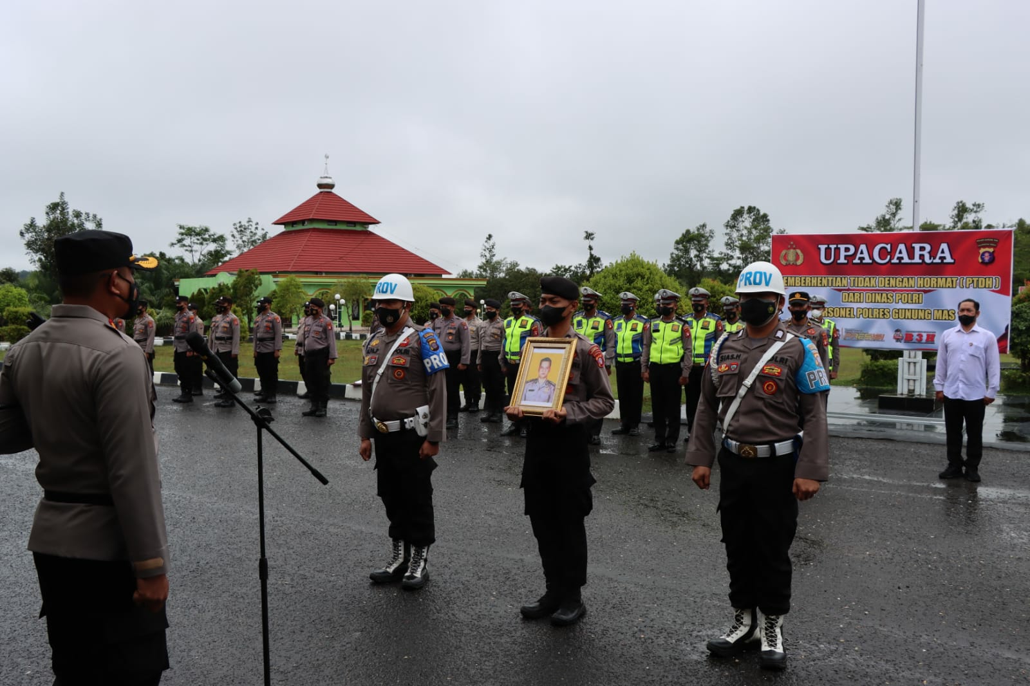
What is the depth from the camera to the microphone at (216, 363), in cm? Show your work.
Edge pixels: (188, 333), (237, 393)
Real size across the line of sight: about 33.7 cm
Apparent size = sqrt((237 - 188)^2 + (393 - 333)^2) = 77 px
Focal length: about 750 px
Distance = focal length * real size / apparent size = 750 * 33.7 / 77 = 328.2 cm
